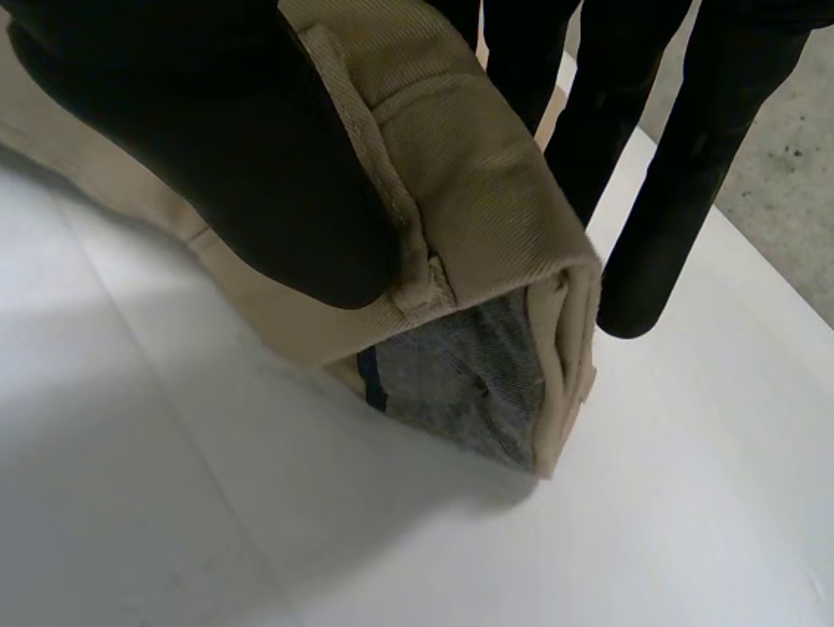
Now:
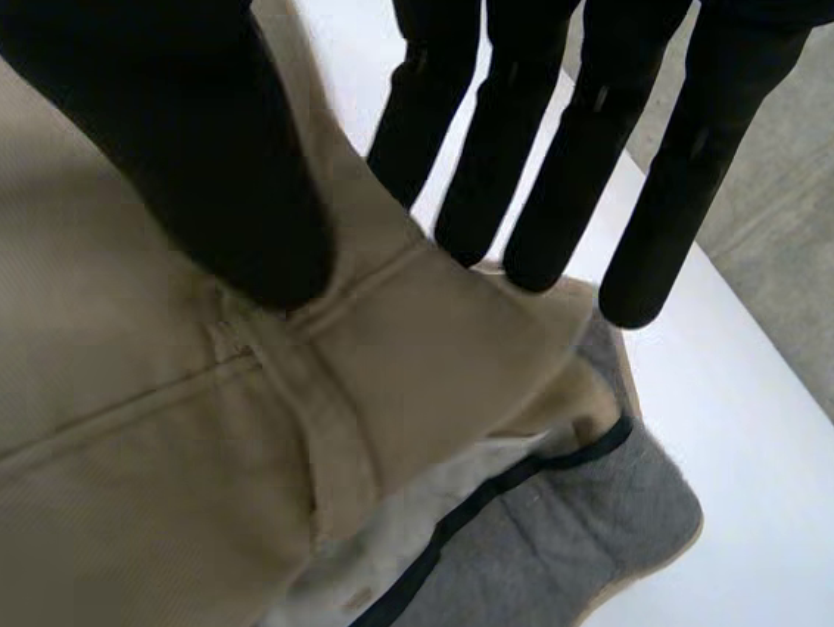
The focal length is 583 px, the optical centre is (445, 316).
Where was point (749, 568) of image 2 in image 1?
hidden
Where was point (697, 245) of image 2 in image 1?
[571, 58]
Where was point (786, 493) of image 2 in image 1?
hidden
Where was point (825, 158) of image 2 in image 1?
out of view
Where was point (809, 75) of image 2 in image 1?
out of view
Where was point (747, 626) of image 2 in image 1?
hidden
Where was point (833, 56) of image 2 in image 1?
out of view
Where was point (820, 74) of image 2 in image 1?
out of view
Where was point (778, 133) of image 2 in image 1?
out of view
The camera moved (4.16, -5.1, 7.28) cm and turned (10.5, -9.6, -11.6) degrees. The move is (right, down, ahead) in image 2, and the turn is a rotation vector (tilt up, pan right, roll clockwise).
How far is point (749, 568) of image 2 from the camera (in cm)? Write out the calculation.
Match in image 1: hidden, so can't triangulate
Estimated depth ≈ 23.4 cm
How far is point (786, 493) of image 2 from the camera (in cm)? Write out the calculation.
Match in image 1: hidden, so can't triangulate
Estimated depth ≈ 30.3 cm
